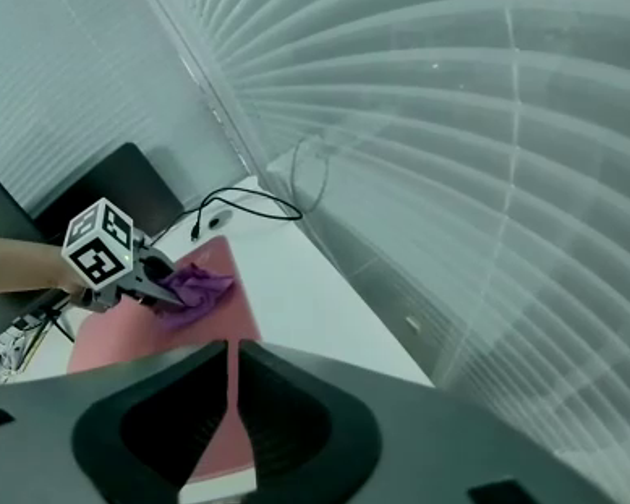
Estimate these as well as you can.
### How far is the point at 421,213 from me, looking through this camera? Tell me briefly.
9 inches.

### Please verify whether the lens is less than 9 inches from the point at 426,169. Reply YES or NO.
YES

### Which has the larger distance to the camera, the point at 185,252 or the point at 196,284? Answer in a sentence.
It would be the point at 185,252.

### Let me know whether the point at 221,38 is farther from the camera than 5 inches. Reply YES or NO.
YES

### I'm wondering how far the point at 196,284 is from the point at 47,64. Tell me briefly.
24 inches

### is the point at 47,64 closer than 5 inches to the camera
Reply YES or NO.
NO

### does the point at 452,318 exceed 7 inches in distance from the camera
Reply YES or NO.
YES

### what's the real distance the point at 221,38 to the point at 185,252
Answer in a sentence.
I get 17 inches.

